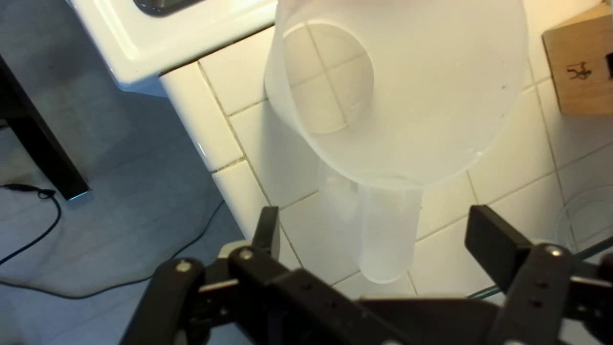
**Question:** How far is the knife block at (577, 93) to point (202, 233)?
**Answer:** 120.7 centimetres

**Question:** In this picture, how far from the camera is the knife block at (577, 93)?
**Answer:** 38.9 centimetres

**Question:** Point (596, 224) or point (214, 202): which one is farther away from the camera?
**Answer:** Point (214, 202)

**Question:** depth of point (487, 147)
**Answer:** 18.3 centimetres

**Question:** Of point (342, 82) and point (202, 233), is the latter farther from the camera?
**Answer:** Yes

**Question:** What is the distance between the camera and point (392, 48)?
**Answer:** 36.5 centimetres

